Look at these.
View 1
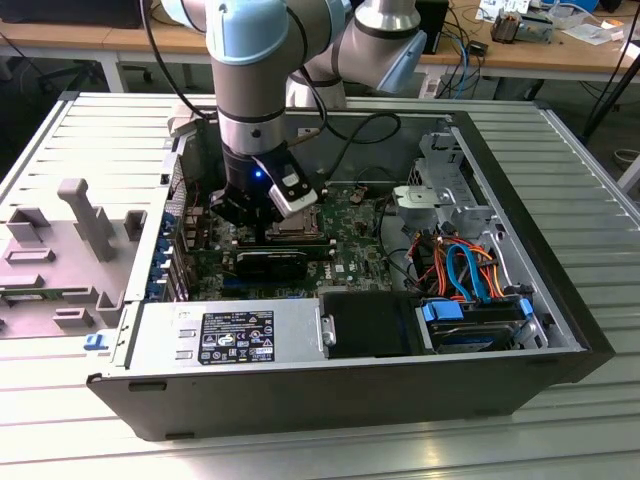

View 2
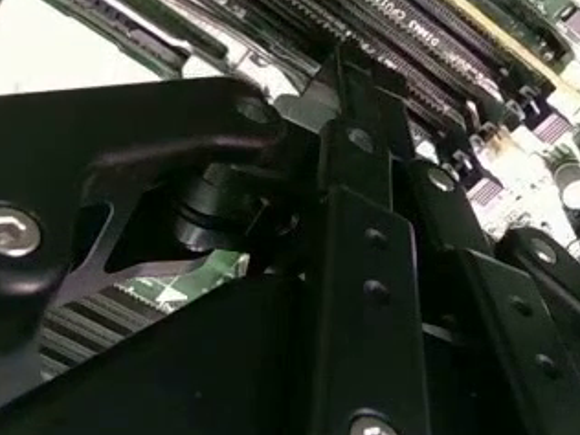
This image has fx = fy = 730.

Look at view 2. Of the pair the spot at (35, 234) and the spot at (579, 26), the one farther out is the spot at (579, 26).
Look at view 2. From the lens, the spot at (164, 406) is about 2.7 inches away.
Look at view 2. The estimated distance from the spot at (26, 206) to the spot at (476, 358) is 2.1 inches.
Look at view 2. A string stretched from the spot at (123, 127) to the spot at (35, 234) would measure 1.0 inches.
